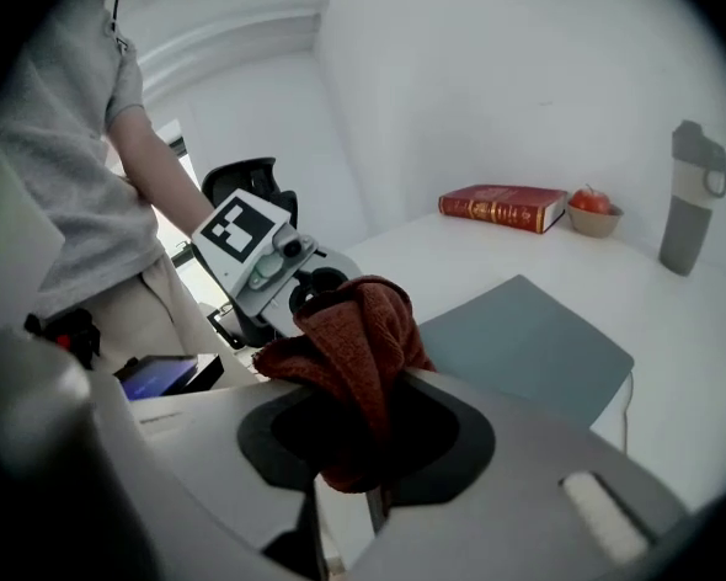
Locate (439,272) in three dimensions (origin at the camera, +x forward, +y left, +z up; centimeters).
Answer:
(26.3, -11.4, 2.6)

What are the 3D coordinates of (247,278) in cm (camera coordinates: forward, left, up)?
(16.7, 11.2, 1.0)

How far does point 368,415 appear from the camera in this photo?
0.081 meters

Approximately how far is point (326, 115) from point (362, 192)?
2.162ft

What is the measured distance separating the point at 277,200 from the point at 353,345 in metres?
0.779

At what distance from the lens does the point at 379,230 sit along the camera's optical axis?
129.7cm

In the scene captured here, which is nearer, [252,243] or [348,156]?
[252,243]

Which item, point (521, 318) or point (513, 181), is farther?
point (513, 181)

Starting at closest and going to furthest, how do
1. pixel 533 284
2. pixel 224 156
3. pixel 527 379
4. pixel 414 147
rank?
pixel 527 379 < pixel 533 284 < pixel 414 147 < pixel 224 156

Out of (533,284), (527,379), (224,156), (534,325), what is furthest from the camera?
(224,156)

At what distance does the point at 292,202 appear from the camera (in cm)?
77.1

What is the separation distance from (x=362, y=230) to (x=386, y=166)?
62.4 cm

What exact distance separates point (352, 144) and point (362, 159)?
0.148 meters

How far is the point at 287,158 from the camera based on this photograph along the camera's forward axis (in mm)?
1079

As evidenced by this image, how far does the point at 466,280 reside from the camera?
229 millimetres

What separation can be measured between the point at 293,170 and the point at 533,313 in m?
1.468

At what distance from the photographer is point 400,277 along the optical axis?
11.27 inches

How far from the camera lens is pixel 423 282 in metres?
0.256

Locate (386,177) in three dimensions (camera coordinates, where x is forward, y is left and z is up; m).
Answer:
(0.889, -0.125, 0.601)

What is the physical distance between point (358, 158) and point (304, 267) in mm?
1172

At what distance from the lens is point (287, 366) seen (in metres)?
0.084

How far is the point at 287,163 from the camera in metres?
1.094

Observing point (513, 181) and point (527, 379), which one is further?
point (513, 181)
